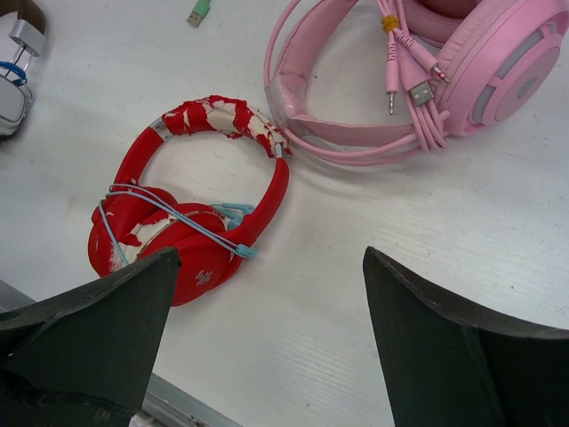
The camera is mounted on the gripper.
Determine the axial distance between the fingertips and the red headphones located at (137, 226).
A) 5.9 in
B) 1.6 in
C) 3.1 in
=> C) 3.1 in
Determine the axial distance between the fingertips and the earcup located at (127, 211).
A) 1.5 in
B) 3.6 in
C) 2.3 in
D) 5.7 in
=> B) 3.6 in
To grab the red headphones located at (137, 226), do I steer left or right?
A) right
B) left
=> B) left
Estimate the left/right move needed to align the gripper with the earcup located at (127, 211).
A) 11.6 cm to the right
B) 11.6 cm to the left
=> B) 11.6 cm to the left
